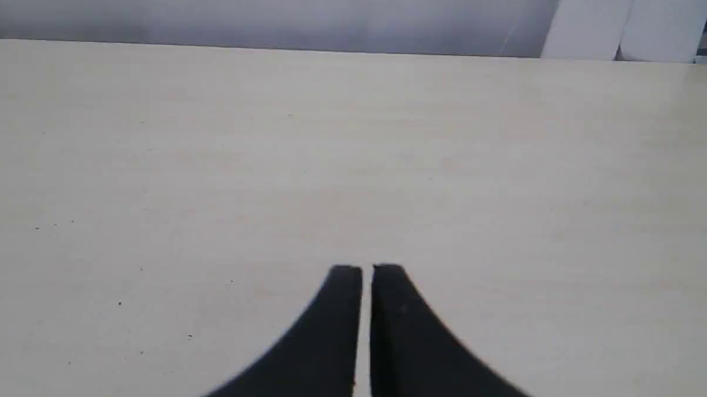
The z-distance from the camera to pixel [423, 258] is 36.8 centimeters.
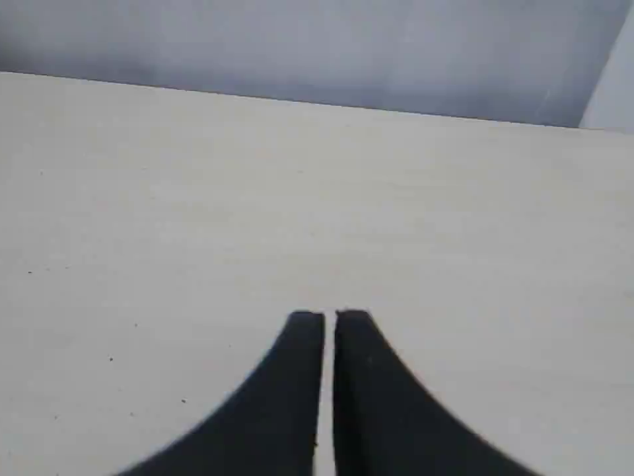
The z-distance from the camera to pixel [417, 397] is 8.3 centimeters.
